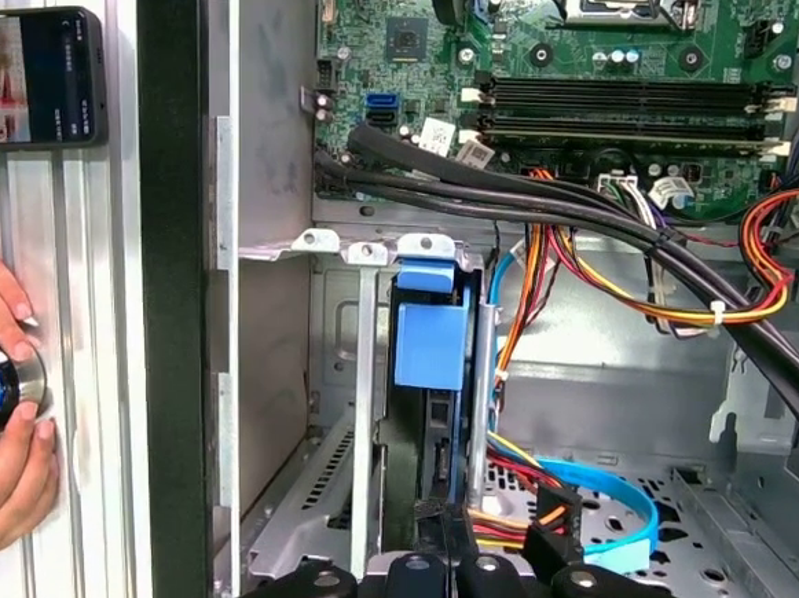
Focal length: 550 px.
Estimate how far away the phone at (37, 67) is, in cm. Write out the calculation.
Physical size ~ 7.8 cm
Edges: (37, 8), (37, 146)
Size in pixels = 146 - 8 = 138 px
Distance = focal length * physical size / size in pixels = 550 * 7.8 / 138 = 31.1 cm
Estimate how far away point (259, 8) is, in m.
0.225
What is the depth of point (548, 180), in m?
0.233
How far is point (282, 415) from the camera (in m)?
0.278
